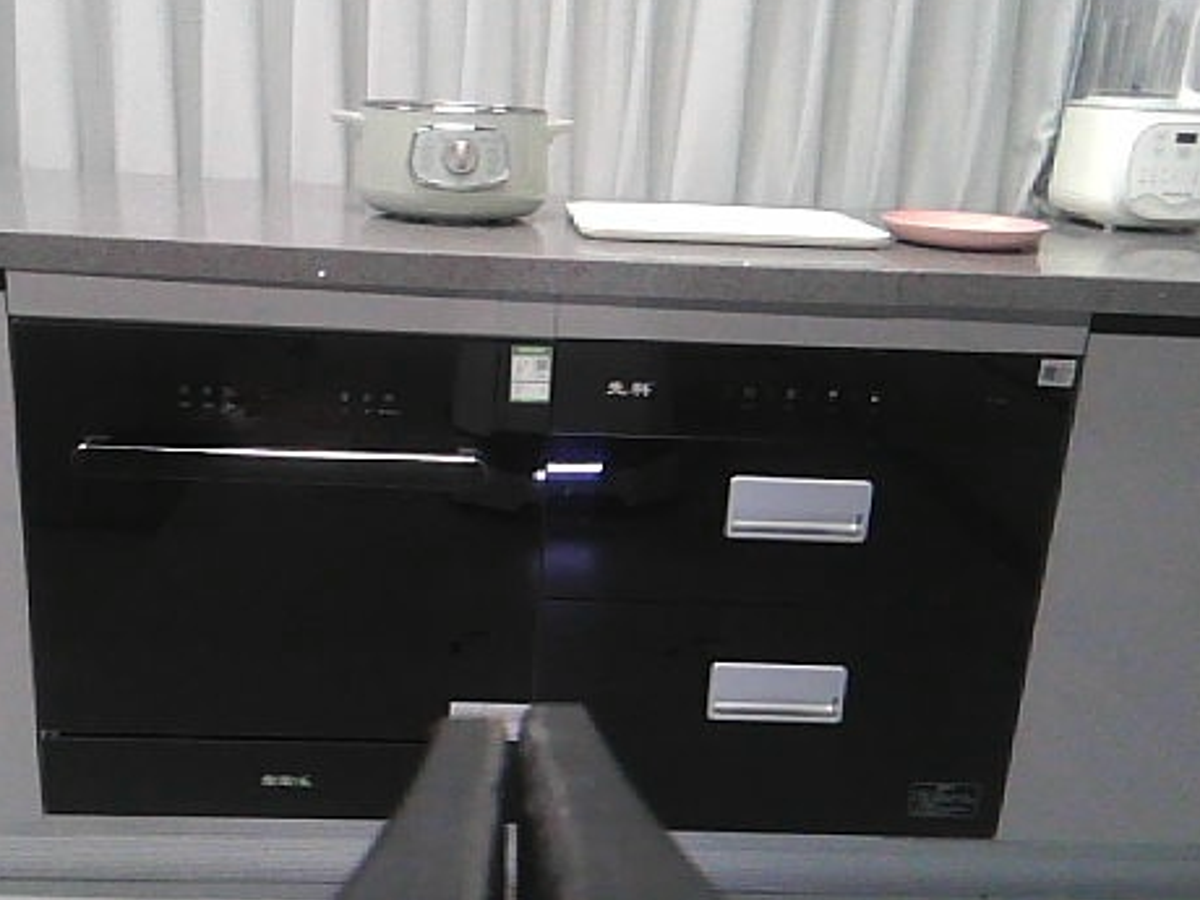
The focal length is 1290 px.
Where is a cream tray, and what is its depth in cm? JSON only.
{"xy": [729, 220], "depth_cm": 168.3}
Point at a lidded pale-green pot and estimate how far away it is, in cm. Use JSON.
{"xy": [457, 157], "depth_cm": 152.8}
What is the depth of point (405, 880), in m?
0.087
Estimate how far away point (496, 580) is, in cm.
151.3
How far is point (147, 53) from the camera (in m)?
1.925
